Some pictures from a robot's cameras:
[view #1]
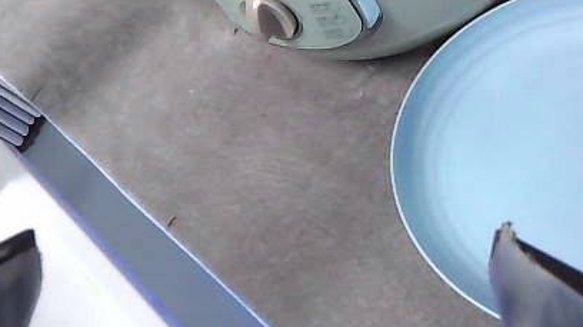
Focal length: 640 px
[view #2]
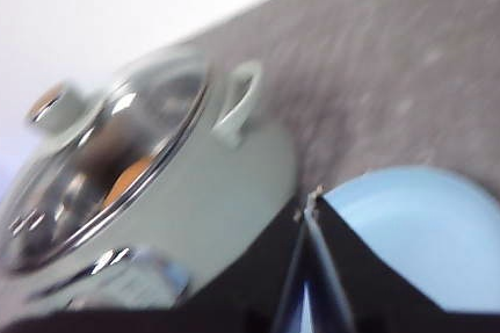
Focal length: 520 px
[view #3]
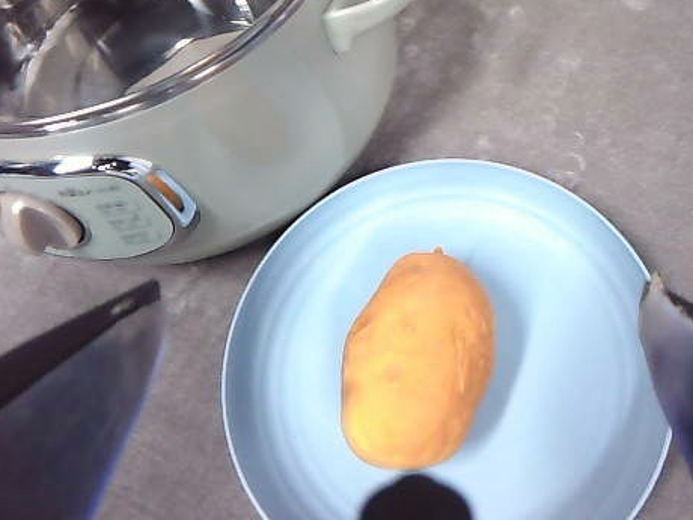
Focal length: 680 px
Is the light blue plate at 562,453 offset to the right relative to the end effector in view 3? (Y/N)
Y
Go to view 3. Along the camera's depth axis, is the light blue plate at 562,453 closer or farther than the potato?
closer
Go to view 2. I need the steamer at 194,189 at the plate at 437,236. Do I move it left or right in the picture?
right
